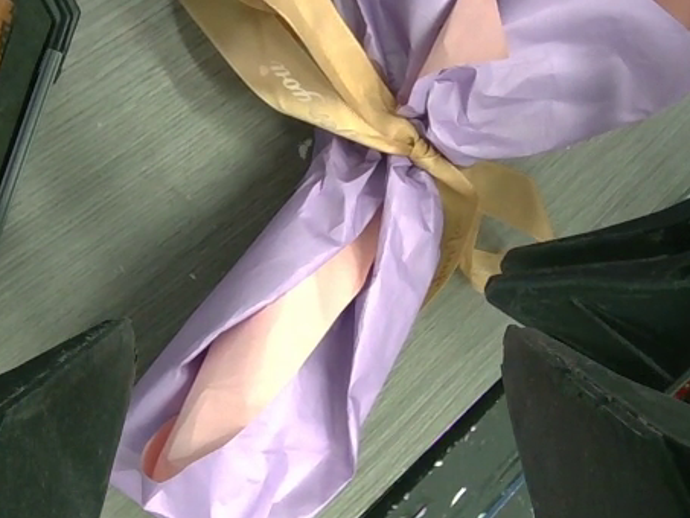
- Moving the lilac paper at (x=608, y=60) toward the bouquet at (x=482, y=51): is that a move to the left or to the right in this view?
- left
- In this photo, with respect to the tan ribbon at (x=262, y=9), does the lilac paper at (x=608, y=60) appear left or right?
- right
